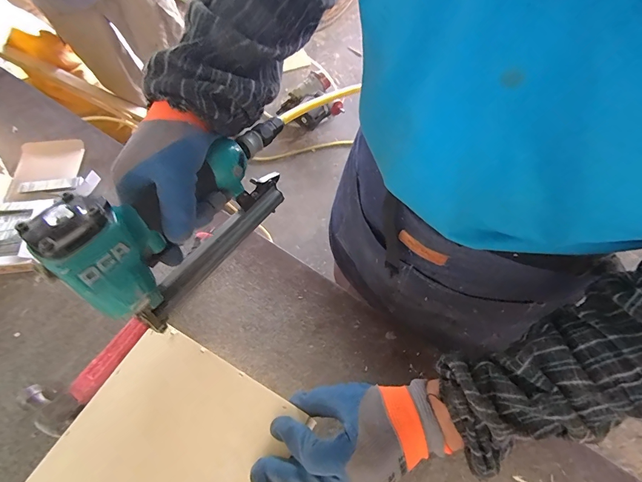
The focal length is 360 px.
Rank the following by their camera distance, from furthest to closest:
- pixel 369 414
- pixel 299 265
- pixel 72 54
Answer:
1. pixel 72 54
2. pixel 299 265
3. pixel 369 414

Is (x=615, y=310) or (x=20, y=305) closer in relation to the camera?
(x=615, y=310)

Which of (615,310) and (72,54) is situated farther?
(72,54)

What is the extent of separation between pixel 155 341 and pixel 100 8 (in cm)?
123.6

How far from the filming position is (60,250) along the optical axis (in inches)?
9.76

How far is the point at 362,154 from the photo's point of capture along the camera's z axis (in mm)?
485

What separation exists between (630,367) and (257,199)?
0.379m

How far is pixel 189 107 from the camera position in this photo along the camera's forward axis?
30.7 cm

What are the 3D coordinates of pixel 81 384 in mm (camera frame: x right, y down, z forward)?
(-320, 192, 472)

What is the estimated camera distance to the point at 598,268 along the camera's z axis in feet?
1.224

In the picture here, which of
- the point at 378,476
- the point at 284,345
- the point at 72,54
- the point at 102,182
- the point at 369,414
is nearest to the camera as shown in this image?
the point at 378,476

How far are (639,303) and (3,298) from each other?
0.797 m

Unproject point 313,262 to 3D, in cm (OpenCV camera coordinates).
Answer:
(-3.0, 8.9, 144.8)

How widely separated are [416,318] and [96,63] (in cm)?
137.6

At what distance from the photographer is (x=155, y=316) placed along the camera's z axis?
0.350 metres

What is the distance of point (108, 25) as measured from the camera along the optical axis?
1210 mm

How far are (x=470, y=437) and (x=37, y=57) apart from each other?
1629 mm

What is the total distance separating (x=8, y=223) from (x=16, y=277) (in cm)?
11.3

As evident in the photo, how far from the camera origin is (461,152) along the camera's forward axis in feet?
0.932

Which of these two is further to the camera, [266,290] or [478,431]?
[266,290]

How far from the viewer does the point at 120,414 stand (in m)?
0.353

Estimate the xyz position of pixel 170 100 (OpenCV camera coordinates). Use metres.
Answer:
(-0.125, -0.116, 0.302)

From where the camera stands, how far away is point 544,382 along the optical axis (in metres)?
0.286
